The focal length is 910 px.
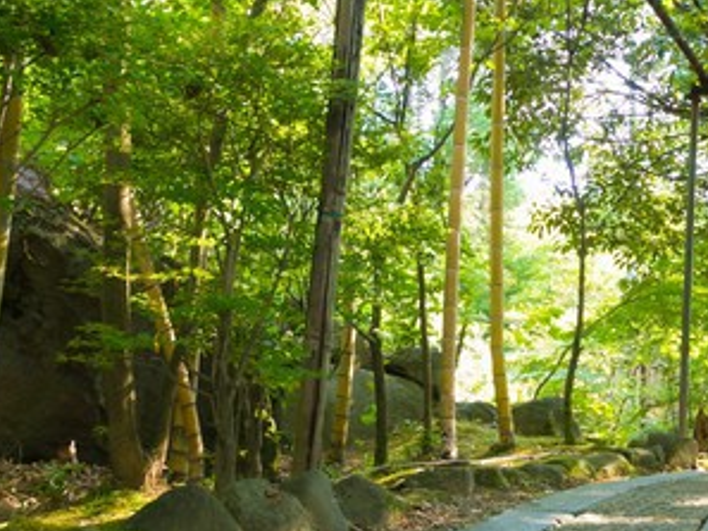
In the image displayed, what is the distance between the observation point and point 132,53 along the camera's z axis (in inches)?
142

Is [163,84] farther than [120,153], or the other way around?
[120,153]

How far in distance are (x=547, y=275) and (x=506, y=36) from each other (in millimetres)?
9715

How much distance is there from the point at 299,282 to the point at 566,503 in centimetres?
218

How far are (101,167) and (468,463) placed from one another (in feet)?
9.27

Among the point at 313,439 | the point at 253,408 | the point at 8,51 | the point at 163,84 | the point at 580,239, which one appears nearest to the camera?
the point at 8,51

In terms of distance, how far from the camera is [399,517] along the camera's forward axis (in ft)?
14.4

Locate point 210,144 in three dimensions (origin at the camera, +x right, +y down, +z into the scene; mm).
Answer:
(-647, -551, 4194)

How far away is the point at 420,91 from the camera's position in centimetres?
1060

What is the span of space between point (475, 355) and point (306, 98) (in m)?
12.8

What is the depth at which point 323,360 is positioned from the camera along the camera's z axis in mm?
4326

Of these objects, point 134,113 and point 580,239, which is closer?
point 134,113

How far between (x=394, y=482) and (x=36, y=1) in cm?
334

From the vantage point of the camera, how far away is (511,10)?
895cm

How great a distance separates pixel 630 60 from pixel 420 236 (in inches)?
198

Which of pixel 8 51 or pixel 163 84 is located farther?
pixel 163 84

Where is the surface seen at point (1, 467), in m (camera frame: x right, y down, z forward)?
(-2.53, 1.46, 6.63)

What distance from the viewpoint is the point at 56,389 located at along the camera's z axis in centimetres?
705

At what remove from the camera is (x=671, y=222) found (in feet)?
31.6

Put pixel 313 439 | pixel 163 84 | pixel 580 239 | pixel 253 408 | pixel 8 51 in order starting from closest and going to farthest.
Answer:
pixel 8 51 → pixel 163 84 → pixel 313 439 → pixel 253 408 → pixel 580 239

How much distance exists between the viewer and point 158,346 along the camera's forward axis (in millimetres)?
5301

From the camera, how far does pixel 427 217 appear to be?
6.33 meters

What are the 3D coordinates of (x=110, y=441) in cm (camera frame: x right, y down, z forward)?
(-142, 104, 539)
